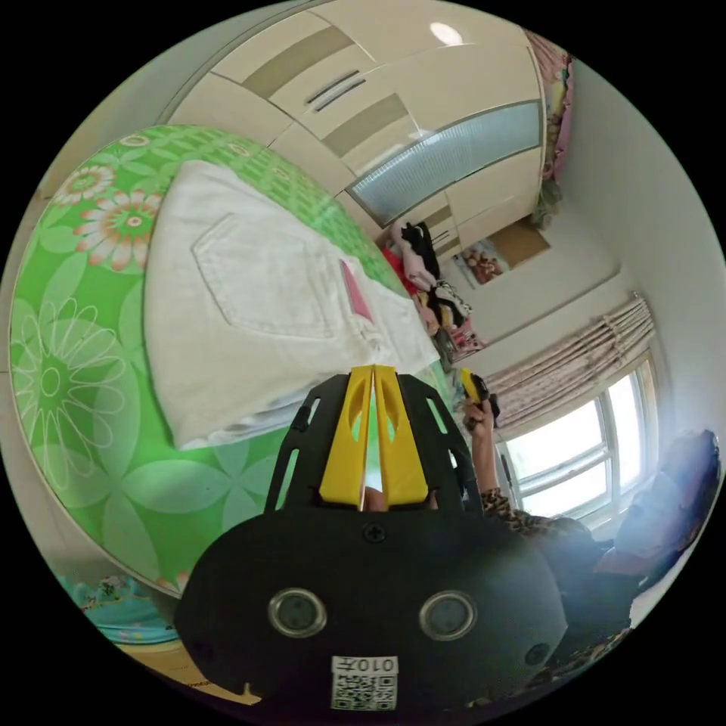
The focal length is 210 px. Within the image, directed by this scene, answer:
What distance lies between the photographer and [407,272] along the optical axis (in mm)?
1421

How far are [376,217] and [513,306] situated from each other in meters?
1.877

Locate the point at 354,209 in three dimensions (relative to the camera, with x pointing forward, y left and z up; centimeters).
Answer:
(114.9, 6.7, 104.2)

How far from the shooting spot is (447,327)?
6.746 ft

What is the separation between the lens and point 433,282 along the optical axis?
5.632ft

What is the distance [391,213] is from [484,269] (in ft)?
5.174

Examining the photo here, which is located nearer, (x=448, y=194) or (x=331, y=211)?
(x=331, y=211)

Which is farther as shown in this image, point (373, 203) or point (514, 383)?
point (514, 383)

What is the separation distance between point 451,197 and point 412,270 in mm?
747

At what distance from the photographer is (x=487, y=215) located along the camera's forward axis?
155.5 cm

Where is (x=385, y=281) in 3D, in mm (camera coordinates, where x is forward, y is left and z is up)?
(775, -79, 339)

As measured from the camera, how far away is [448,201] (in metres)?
1.293

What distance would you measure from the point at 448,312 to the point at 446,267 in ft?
2.799

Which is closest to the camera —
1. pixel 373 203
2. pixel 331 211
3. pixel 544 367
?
pixel 331 211

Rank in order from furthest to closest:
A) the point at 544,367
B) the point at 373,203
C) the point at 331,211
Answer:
the point at 544,367
the point at 373,203
the point at 331,211

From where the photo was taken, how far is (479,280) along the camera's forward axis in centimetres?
225.3

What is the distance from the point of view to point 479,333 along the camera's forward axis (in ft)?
7.582

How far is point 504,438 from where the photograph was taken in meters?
2.153

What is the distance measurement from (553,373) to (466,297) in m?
1.345

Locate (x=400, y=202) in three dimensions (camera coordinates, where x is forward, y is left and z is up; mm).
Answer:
(1203, -250, 1171)

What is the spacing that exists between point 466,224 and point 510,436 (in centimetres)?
238.8

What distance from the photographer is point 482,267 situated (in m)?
2.211
